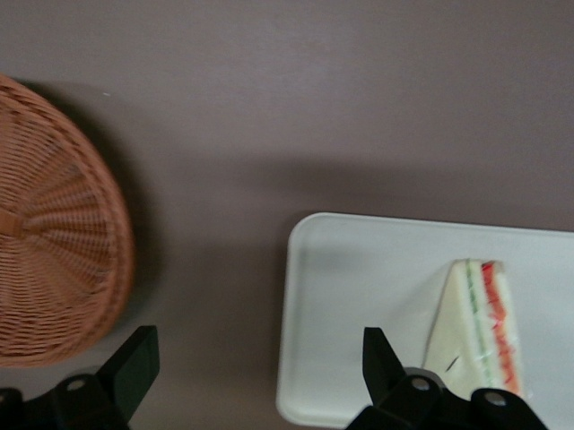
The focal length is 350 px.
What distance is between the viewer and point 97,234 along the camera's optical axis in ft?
1.156

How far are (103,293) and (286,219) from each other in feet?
0.670

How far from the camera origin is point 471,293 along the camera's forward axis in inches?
13.63

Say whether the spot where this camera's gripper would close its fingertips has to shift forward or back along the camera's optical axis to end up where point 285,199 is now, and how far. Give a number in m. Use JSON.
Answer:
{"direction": "forward", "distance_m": 0.185}

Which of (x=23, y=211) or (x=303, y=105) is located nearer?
(x=303, y=105)

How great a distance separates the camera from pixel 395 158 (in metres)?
0.332

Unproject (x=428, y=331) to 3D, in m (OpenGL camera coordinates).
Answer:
(0.154, -0.125, -0.385)

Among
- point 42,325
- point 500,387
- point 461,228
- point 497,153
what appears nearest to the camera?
point 500,387

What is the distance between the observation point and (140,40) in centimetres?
31.2

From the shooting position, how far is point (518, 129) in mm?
320

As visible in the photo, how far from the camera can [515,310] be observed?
0.373 metres

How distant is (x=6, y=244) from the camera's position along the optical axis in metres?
0.361

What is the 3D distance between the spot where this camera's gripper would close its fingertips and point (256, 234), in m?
0.201

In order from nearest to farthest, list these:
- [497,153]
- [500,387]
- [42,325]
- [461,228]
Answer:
1. [500,387]
2. [497,153]
3. [461,228]
4. [42,325]

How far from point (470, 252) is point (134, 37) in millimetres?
383

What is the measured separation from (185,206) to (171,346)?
0.564 feet

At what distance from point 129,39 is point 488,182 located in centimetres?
36.0

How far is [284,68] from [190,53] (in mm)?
86

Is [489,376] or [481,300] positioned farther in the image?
[481,300]

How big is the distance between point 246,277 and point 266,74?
0.205m

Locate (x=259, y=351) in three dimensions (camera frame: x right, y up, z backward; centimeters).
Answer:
(-3.4, -15.3, -40.2)

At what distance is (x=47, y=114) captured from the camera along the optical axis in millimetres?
279

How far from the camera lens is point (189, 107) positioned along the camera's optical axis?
327 millimetres

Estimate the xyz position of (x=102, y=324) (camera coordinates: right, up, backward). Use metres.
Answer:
(-0.184, -0.104, -0.341)

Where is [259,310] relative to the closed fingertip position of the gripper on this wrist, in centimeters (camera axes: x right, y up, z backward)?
(-2.1, -4.8, -22.3)

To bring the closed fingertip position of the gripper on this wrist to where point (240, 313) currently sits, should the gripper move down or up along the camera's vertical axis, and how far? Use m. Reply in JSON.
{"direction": "down", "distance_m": 0.052}

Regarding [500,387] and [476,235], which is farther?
[476,235]
